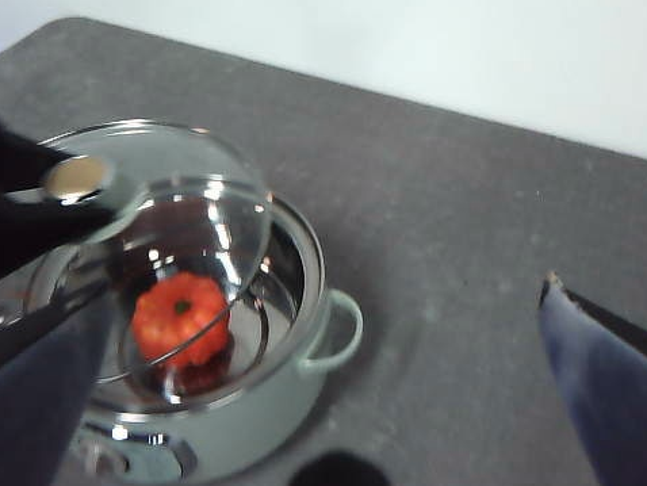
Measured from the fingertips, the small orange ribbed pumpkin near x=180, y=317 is 38.9cm away.
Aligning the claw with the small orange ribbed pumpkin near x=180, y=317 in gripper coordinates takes 11.9cm to the left and 21.2cm down.
